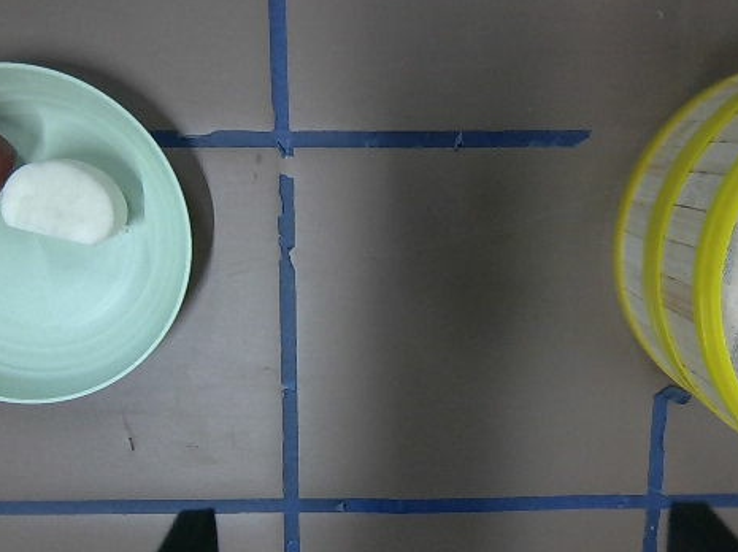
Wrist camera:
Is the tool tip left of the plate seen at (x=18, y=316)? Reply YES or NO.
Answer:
NO
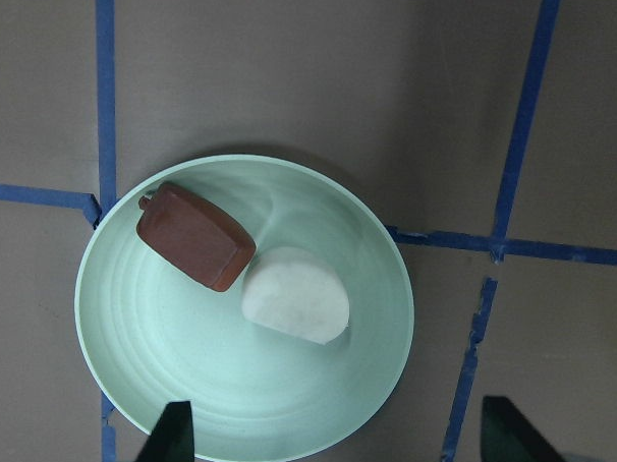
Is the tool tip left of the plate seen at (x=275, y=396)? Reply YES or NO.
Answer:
NO
